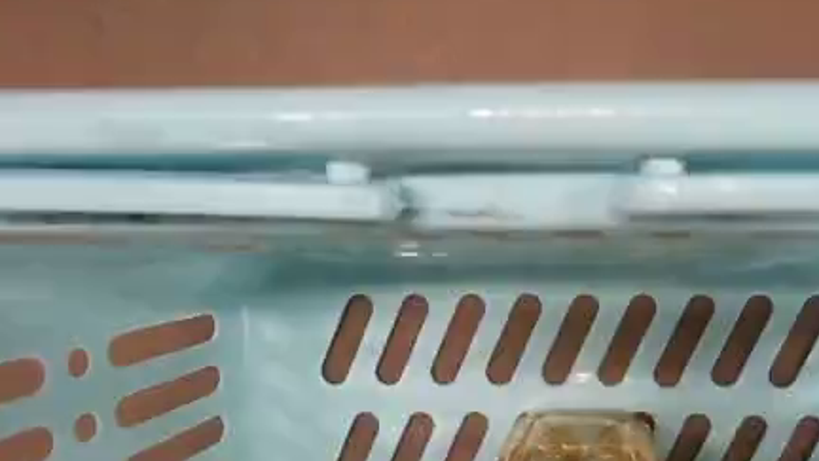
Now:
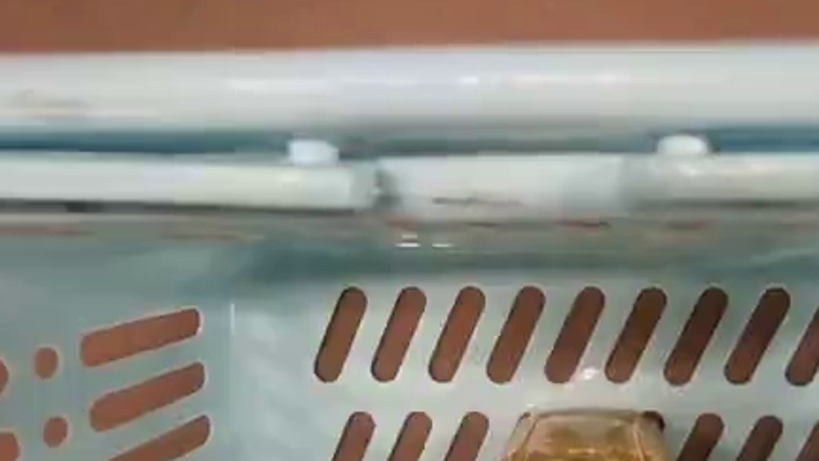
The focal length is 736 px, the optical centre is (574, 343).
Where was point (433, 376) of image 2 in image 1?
[435, 379]
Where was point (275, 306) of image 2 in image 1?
[286, 312]
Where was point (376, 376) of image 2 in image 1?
[381, 379]
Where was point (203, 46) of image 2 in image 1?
[220, 67]
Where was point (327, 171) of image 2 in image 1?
[358, 188]
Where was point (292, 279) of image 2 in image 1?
[302, 287]
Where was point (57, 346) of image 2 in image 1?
[88, 347]
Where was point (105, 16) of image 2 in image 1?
[127, 39]
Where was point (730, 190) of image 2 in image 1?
[702, 205]
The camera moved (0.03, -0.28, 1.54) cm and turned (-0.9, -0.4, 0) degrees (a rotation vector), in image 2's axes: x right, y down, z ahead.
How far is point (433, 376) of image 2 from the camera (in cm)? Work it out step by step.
In image 1: (435, 379)
Lens distortion: small
With the camera's turn undone = (435, 379) rotated by (0.9, 0.4, 0) degrees = (440, 367)
Parallax in y = 367 - 376 = -9 px, too small to triangulate
Depth by eye ≈ 27.5 cm
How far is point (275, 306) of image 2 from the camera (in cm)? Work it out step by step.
In image 1: (286, 312)
Lens distortion: small
With the camera's turn undone = (286, 312) rotated by (0.9, 0.4, 0) degrees = (292, 301)
Parallax in x = 292 - 275 = 17 px
Pixels from centre = 292 - 574 = -282 px
Depth = (focal length * move right - pixels from centre * move ahead) / parallax = (736 * 0.03 - (-282) * 1.54) / 17 = (22.08 - (-434.28)) / 17 = 456.36 / 17 = 26.8 cm
